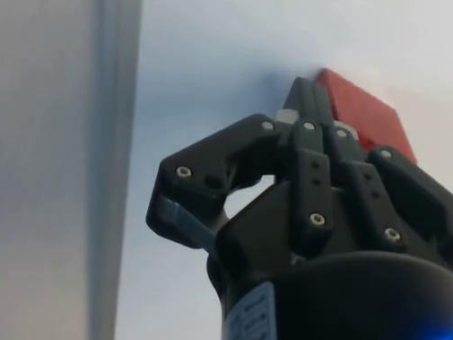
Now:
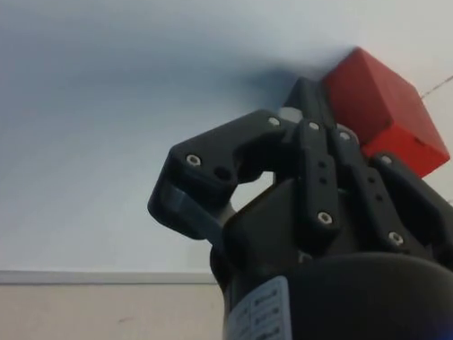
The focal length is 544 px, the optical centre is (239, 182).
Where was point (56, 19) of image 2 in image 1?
hidden
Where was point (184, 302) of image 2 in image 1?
out of view
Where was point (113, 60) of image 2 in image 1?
hidden
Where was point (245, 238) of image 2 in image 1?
moved
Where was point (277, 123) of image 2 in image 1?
moved
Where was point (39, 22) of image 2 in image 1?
hidden
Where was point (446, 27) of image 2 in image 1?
out of view
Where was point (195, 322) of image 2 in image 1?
out of view
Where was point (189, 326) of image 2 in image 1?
out of view
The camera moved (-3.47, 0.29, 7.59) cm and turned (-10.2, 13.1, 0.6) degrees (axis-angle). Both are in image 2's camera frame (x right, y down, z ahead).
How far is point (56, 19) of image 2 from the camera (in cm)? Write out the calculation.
Match in image 1: hidden, so can't triangulate
Depth by eye ≈ 23.6 cm
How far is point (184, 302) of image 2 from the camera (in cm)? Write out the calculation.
Match in image 1: out of view, so can't triangulate
Depth by eye ≈ 47.9 cm
